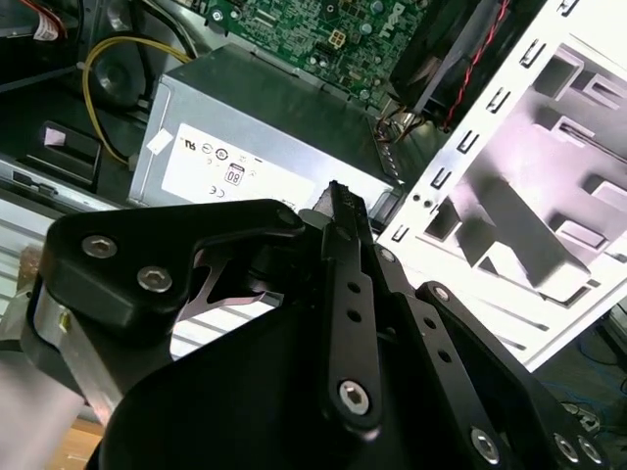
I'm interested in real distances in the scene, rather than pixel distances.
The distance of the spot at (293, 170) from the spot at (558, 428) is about 16.3 centimetres.
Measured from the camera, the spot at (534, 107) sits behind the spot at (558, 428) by 25.3 centimetres.
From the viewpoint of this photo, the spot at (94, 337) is 7.1 centimetres away.
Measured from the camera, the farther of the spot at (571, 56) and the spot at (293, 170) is the spot at (571, 56).
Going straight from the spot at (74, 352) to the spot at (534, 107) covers 37.7 centimetres.
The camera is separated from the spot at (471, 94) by 18.2 centimetres.
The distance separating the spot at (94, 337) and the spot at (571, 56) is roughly 34.4 centimetres.
